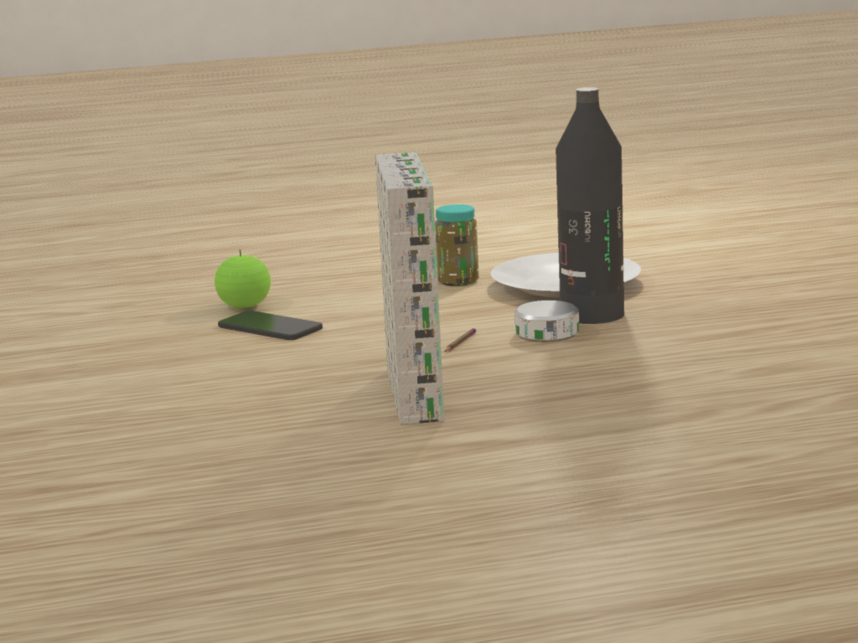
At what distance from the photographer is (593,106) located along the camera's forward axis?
7.317 ft

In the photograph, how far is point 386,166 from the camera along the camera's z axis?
1982 millimetres

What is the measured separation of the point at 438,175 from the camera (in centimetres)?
330.0

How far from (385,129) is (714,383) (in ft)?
6.323

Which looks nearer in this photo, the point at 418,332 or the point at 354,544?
the point at 354,544

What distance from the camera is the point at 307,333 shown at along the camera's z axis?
229.4 cm

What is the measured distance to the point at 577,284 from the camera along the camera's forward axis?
2273mm

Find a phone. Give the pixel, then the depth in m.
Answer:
(270, 325), 2.323 m

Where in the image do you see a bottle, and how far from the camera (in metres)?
[590, 213], 2.240 metres

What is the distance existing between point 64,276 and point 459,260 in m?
0.647

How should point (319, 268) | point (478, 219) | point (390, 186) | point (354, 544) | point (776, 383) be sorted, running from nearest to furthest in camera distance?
point (354, 544)
point (390, 186)
point (776, 383)
point (319, 268)
point (478, 219)

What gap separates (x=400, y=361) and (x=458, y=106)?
7.369ft

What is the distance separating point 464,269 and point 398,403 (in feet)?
1.904

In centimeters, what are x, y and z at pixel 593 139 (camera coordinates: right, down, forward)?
(21.6, -23.9, 222.2)

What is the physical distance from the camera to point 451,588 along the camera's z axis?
151.5 cm

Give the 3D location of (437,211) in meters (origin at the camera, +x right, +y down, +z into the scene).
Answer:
(0.013, -0.162, 2.484)

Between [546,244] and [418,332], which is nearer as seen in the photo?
[418,332]

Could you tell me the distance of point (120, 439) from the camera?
1.936 meters

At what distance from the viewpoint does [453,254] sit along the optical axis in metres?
2.483
